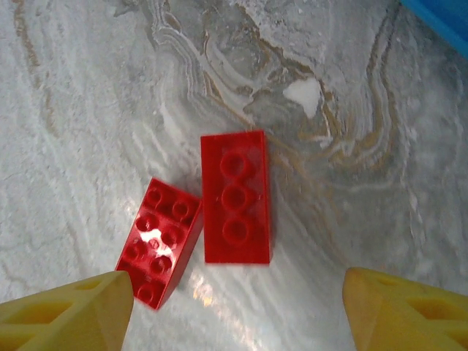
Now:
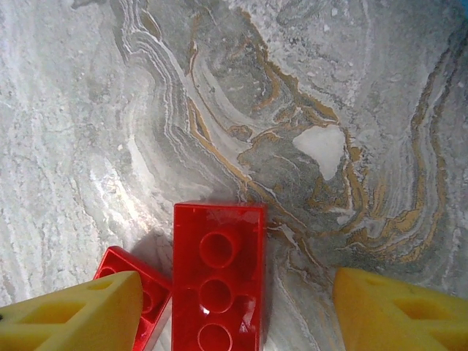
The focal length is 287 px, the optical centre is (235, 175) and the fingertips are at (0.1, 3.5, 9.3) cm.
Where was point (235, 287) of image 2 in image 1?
[248, 192]
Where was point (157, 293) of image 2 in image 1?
[191, 206]
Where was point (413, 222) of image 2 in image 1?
[375, 140]
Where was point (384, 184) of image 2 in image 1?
[351, 115]
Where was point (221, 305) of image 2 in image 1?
[238, 205]
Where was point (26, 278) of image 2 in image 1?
[85, 222]
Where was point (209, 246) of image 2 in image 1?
[227, 163]
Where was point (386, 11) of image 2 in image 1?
out of view
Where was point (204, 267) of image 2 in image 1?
[224, 180]
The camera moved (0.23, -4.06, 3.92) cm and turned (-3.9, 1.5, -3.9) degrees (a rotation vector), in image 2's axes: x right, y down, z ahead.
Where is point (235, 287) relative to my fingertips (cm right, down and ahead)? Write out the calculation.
Same point in image 1: (248, 192)
Lens distortion: small
Corrected for the turn = (248, 192) rotated by (3.9, -1.5, 3.9) degrees = (240, 173)
Parallax in y = 173 - 287 = -114 px
Pixels from centre = 173 - 175 = -2 px
Depth = (focal length * move down - pixels from centre * move ahead) / parallax = (287 * (-4.06) - (-2) * 3.92) / (-114) = (-1165.22 - (-7.84)) / (-114) = -1157.38 / (-114) = 10.2 cm
Right of the camera = (x - centre x) * depth / focal length = (235 - 235) * 10.2 / 287 = 0.0 cm
Down from the camera = (y - centre y) * depth / focal length = (287 - 175) * 10.2 / 287 = 4.0 cm
Offset = (right, down, depth) - fingertips = (0.0, 4.0, 10.2) - (0.1, 3.5, 9.3) = (-0.1, 0.5, 0.9) cm
Between the fingers? maybe
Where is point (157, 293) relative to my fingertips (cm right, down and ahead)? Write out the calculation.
Same point in image 1: (191, 206)
Lens distortion: small
Corrected for the turn = (191, 206) rotated by (3.9, -1.5, 3.9) degrees = (182, 183)
Parallax in y = 183 - 293 = -110 px
Pixels from centre = 183 - 175 = 8 px
Depth = (focal length * move down - pixels from centre * move ahead) / parallax = (287 * (-4.06) - 8 * 3.92) / (-110) = (-1165.22 - 31.36) / (-110) = -1196.58 / (-110) = 10.9 cm
Right of the camera = (x - centre x) * depth / focal length = (157 - 235) * 10.9 / 287 = -3.0 cm
Down from the camera = (y - centre y) * depth / focal length = (293 - 175) * 10.9 / 287 = 4.5 cm
Offset = (right, down, depth) - fingertips = (-3.0, 4.5, 10.9) - (0.1, 3.5, 9.3) = (-3.1, 1.0, 1.6) cm
Between the fingers? maybe
